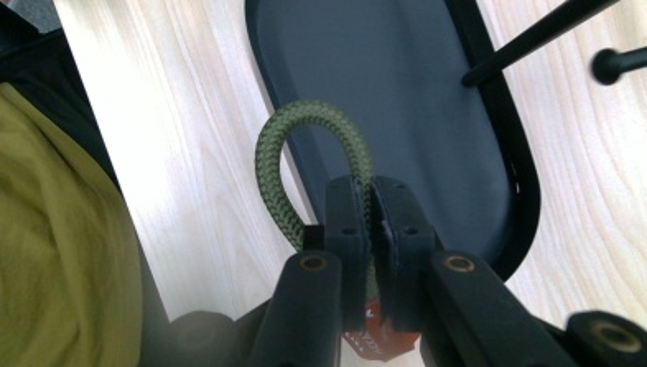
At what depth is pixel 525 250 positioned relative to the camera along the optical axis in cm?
24.5

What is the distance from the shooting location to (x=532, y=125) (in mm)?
272

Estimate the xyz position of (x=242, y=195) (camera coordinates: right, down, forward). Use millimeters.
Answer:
(-62, 9, 279)

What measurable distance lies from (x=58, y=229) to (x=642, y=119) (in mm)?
490

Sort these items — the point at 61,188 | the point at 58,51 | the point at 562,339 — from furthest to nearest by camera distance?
the point at 58,51
the point at 61,188
the point at 562,339

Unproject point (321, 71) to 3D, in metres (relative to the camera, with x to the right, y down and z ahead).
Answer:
(-0.001, -0.085, 0.272)

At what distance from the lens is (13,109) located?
34.2 centimetres

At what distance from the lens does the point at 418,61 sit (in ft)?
0.88

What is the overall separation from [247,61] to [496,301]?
25.8 centimetres

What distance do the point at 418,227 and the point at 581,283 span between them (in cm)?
28.0

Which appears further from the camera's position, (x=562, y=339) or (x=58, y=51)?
(x=58, y=51)

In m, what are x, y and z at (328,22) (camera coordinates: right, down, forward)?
(0.004, -0.122, 0.271)

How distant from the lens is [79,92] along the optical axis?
1.180ft

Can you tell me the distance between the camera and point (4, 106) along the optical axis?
339mm

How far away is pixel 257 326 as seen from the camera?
2.56 inches

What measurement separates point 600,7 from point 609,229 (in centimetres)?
20.9

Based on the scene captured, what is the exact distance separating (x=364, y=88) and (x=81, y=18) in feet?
0.73

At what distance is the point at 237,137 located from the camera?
277mm

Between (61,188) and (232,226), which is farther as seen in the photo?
(61,188)

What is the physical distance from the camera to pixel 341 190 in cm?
10.2

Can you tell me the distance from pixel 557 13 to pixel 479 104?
0.11 metres

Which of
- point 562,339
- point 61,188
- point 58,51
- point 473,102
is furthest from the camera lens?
point 58,51

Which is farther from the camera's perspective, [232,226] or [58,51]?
[58,51]
